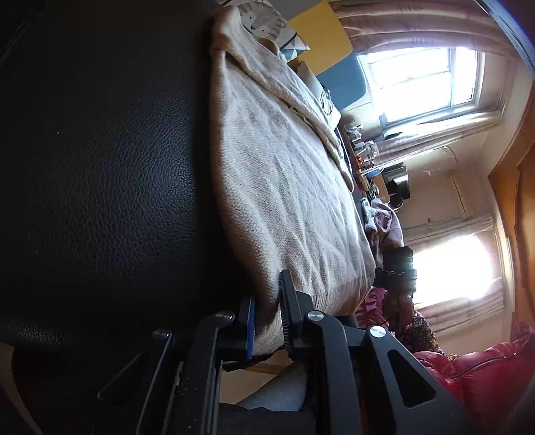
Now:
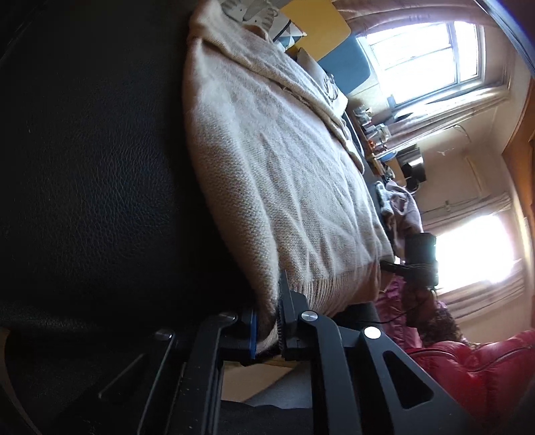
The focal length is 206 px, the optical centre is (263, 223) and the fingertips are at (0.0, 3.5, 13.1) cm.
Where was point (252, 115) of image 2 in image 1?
[268, 137]
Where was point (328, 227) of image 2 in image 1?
[325, 246]
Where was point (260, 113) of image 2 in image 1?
[273, 135]
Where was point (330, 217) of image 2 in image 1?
[327, 237]
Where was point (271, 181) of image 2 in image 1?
[283, 204]
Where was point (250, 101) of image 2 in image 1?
[265, 122]
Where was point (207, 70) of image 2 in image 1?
[231, 87]
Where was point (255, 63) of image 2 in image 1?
[269, 82]
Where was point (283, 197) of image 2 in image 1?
[292, 219]
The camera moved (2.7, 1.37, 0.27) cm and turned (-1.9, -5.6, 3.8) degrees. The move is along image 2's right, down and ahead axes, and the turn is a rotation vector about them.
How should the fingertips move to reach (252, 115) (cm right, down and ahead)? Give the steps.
In image 1: (268, 137)
Lens distortion: large, but it has little effect on this depth
Without the rotation = (268, 137) rotated by (1.9, 5.6, -3.8) degrees = (282, 128)
Shift in x = 282 - 252 = 30 px
Pixels from centre = 282 - 263 = 19 px
Depth = (focal length × move right - pixels from centre × move ahead) / shift = (206 × 2.7 - 19 × 0.27) / 30 = (556.2 - 5.13) / 30 = 551.07 / 30 = 18.4 cm
Right of the camera ≈ -1.0 cm
Down from the camera ≈ -10.7 cm
From the fingertips = (right, down, depth) - fingertips = (-1.0, -10.7, 18.4) - (0.0, 3.5, 13.1) = (-1.0, -14.2, 5.3) cm
Would closing now pinch that exact spot? no
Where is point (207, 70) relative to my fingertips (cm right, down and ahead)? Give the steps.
In image 1: (231, 87)
Lens distortion: too large to triangulate
Depth ≈ 14.4 cm
Right of the camera ≈ -5.0 cm
Down from the camera ≈ -13.9 cm
From the fingertips = (right, down, depth) - fingertips = (-5.0, -13.9, 14.4) - (0.0, 3.5, 13.1) = (-5.0, -17.4, 1.3) cm
Would closing now pinch that exact spot? no
